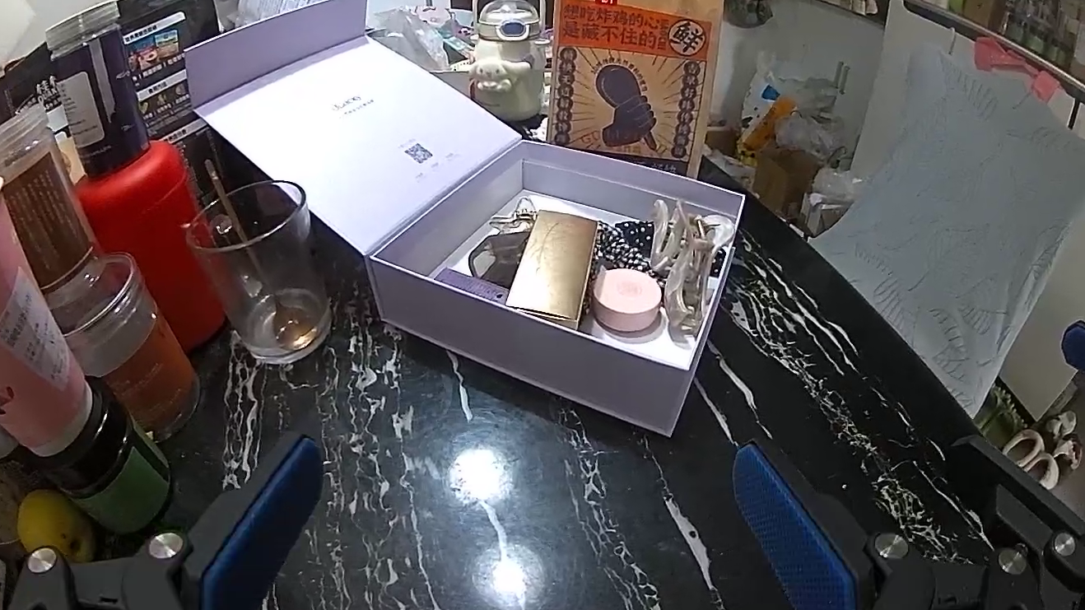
<question>If someone claimed the brown paper bag @ 638,34 is smaller than the gold rectangular box @ 551,282, would they be in error?</question>
<answer>Yes</answer>
<question>If a camera's view just spans the brown paper bag @ 638,34, would the gold rectangular box @ 551,282 at that same distance fit inside it too?</question>
<answer>Yes</answer>
